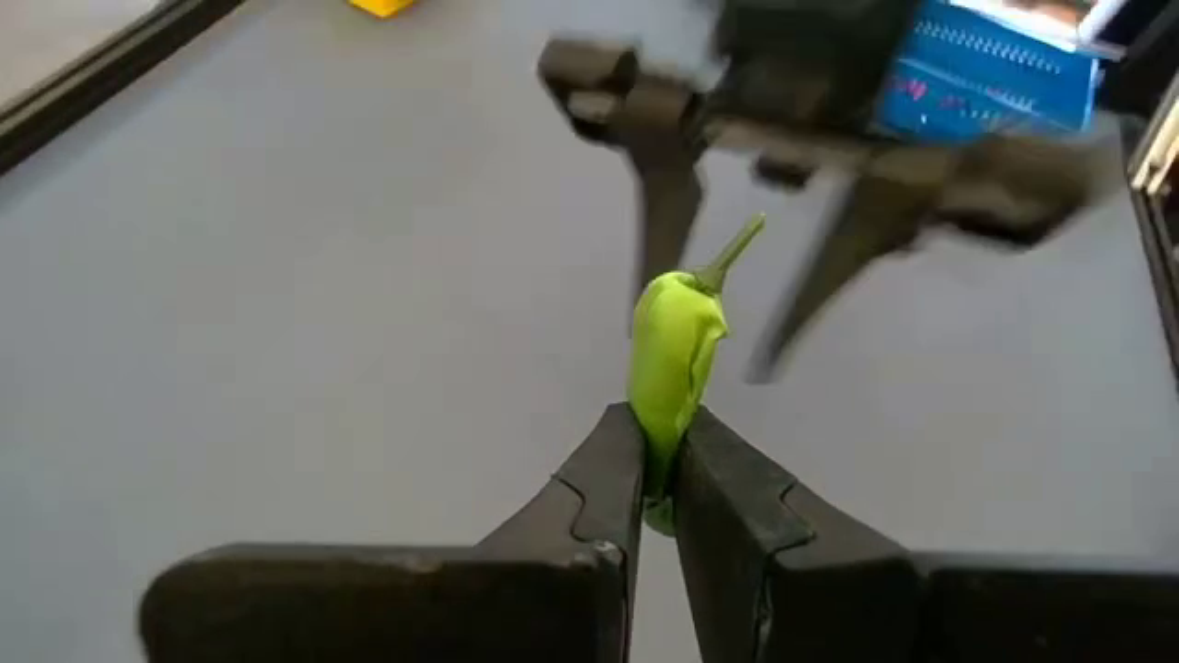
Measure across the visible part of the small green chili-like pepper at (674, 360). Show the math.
Actual size ≈ 1.3 cm
Edge pixels: (633, 348), (710, 372)
Apparent size = √((710 - 633)² + (372 - 348)²) = 81 px
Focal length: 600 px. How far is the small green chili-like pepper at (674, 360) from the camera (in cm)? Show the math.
Depth = focal length × actual size / apparent size = 600 × 1.3 / 81 = 9.6 cm
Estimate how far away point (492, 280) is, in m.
0.351
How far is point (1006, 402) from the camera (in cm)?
34.7
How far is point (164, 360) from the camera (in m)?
0.301
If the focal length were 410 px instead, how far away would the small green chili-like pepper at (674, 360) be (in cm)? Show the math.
Depth = focal length × actual size / apparent size = 410 × 1.3 / 81 = 6.6 cm
